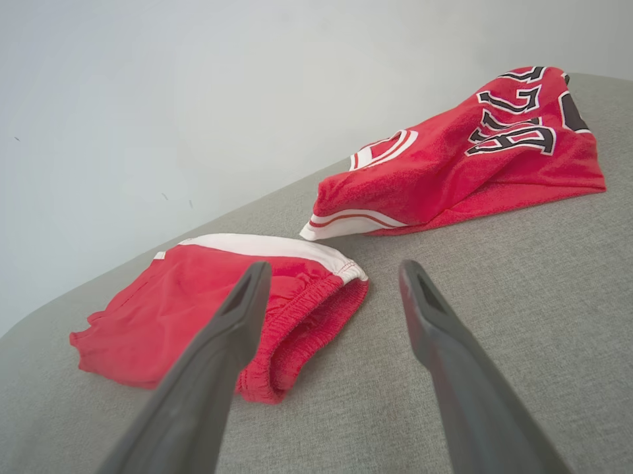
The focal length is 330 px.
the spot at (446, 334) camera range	77mm
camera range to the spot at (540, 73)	260mm
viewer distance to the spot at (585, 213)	192mm
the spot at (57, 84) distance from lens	561mm
